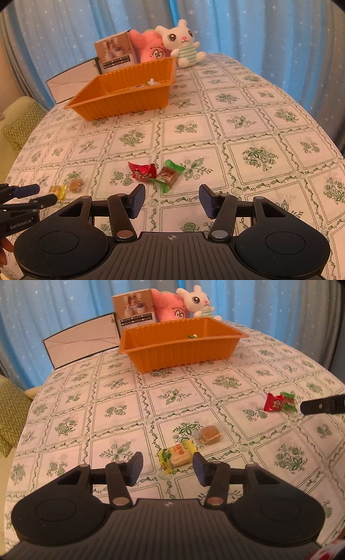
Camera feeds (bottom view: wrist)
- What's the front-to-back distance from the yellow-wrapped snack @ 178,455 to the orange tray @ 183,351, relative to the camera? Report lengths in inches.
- 5.0 inches.
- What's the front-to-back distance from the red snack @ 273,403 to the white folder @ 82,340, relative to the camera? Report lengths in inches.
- 9.5 inches.
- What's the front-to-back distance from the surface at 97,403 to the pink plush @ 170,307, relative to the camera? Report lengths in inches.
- 8.2 inches.
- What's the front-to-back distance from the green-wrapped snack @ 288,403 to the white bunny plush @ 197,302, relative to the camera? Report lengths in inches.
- 10.2 inches.
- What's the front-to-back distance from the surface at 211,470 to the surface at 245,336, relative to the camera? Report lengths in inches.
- 7.4 inches.
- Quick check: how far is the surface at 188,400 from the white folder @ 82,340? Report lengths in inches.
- 17.4 inches.
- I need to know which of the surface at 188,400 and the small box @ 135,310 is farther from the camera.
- The small box @ 135,310.
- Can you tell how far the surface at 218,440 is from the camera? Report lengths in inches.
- 7.6 inches.
